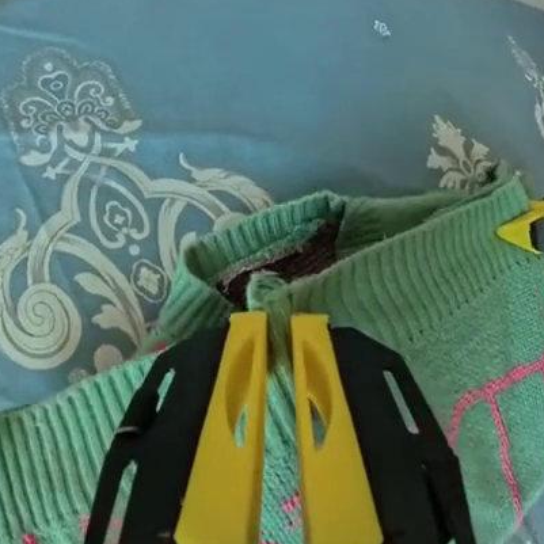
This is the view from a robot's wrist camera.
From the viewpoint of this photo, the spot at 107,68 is thirty-one centimetres away.
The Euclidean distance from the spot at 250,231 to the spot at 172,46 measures twenty-one centimetres.
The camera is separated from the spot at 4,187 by twenty-six centimetres.
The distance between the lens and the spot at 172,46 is thirty-four centimetres.
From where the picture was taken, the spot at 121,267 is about twenty-eight centimetres away.
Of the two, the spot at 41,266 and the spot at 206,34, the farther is the spot at 206,34.
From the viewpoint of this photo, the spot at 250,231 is twenty-nine centimetres away.
